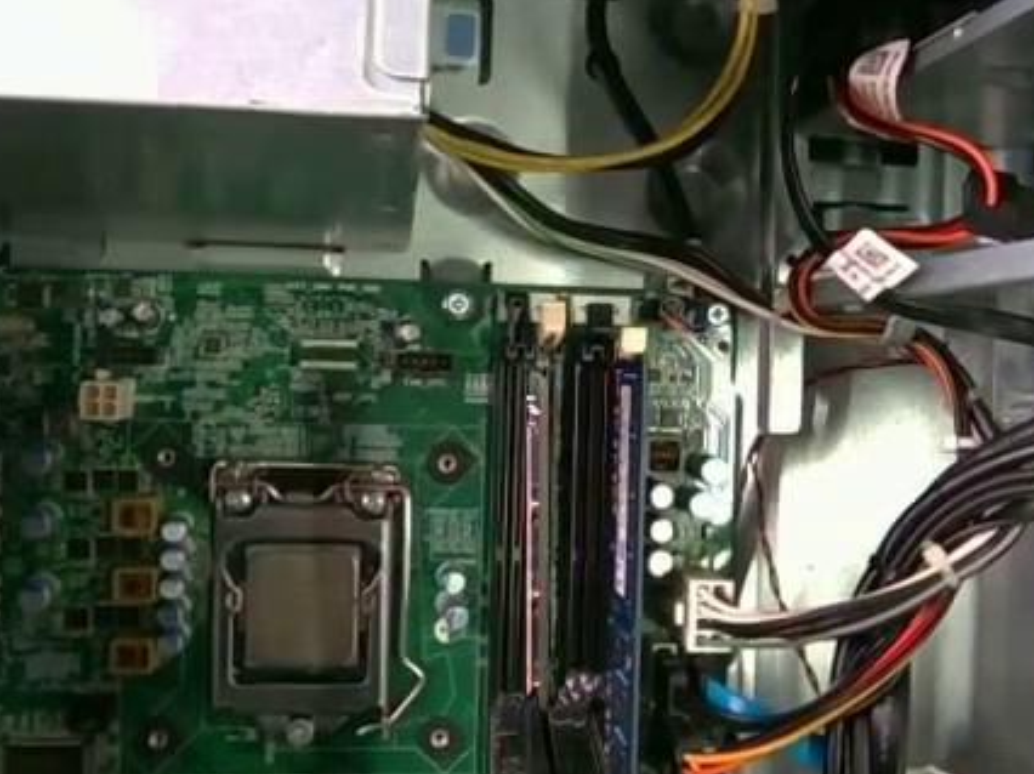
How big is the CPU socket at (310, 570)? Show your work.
Real span ≈ 6.5 cm
Opposite edges: (310, 467), (310, 714)
Apparent span = 714 - 467 = 247 px
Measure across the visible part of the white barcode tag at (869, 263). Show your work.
Real span ≈ 1.4 cm
Opposite edges: (845, 243), (895, 285)
Apparent span = sqrt((895 - 845)^2 + (285 - 243)^2) = 65 px
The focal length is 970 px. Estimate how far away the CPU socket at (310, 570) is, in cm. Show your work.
Distance from the camera = focal length * real span / apparent span = 970 * 6.5 / 247 = 25.5 cm
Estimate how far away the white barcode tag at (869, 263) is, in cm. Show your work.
Distance from the camera = focal length * real span / apparent span = 970 * 1.4 / 65 = 20.9 cm
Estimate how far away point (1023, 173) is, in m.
0.285
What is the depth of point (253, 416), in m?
0.258
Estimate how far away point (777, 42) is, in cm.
27.8
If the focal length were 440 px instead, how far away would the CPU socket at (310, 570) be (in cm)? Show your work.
Distance from the camera = focal length * real span / apparent span = 440 * 6.5 / 247 = 11.6 cm
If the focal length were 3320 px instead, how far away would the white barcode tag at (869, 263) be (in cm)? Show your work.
Distance from the camera = focal length * real span / apparent span = 3320 * 1.4 / 65 = 71.5 cm
